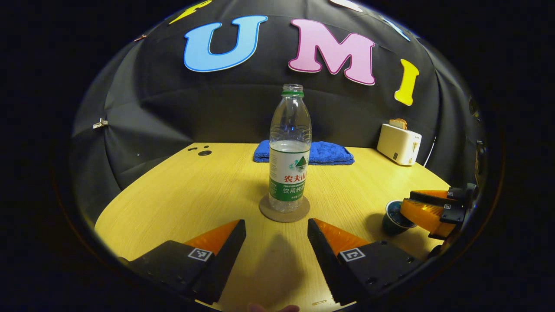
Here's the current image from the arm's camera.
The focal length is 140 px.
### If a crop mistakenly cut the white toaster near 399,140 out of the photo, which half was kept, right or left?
Left

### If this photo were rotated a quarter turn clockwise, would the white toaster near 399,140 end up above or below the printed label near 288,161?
Below

